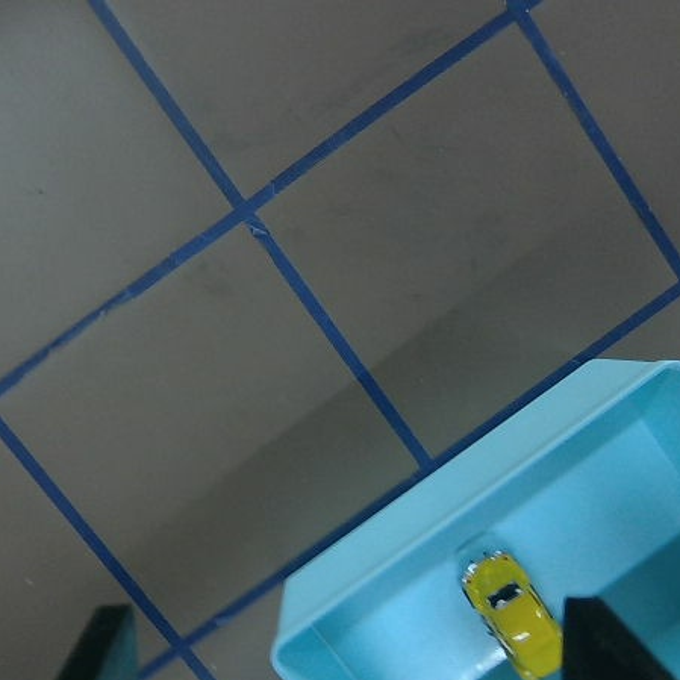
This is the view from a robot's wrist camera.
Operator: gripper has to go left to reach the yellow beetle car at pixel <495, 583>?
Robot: no
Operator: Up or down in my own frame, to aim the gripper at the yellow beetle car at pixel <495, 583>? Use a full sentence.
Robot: In the end effector's frame, the vertical direction toward the yellow beetle car at pixel <495, 583> is down.
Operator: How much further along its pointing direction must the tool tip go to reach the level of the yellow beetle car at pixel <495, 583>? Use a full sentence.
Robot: The axial distance from the jaws to the yellow beetle car at pixel <495, 583> is 34.5 cm.
